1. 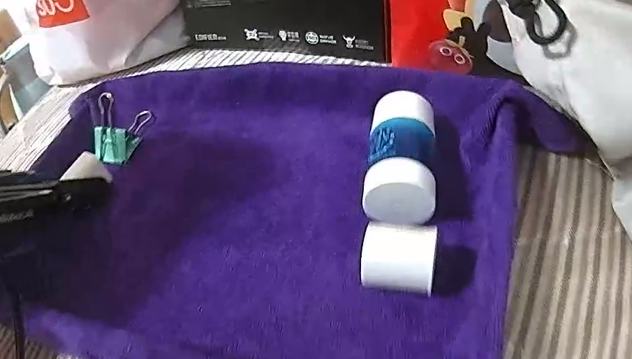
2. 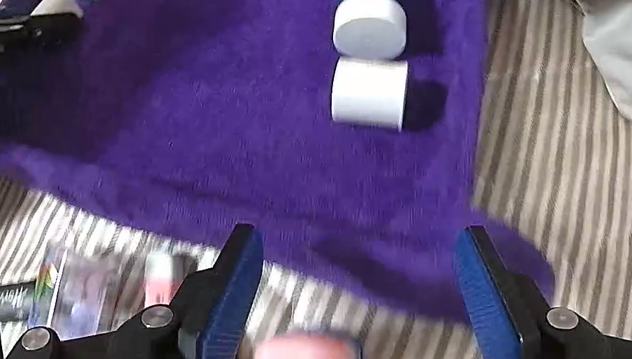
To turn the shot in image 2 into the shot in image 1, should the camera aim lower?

no

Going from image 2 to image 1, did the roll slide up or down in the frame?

down

